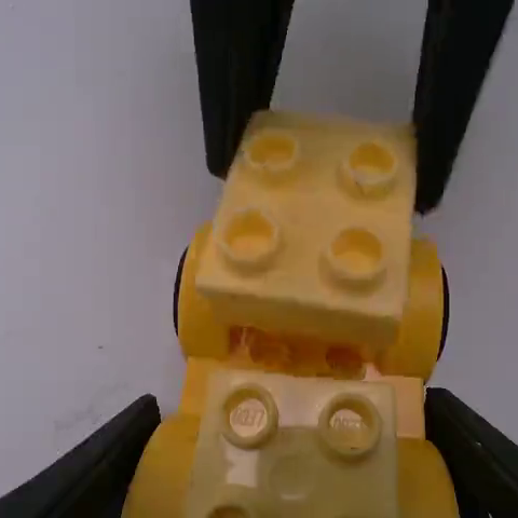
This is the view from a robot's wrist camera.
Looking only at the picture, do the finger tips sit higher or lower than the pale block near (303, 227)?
lower
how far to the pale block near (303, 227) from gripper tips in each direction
0.2 cm to the right, 4.8 cm up, 0.7 cm back
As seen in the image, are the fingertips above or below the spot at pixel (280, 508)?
above
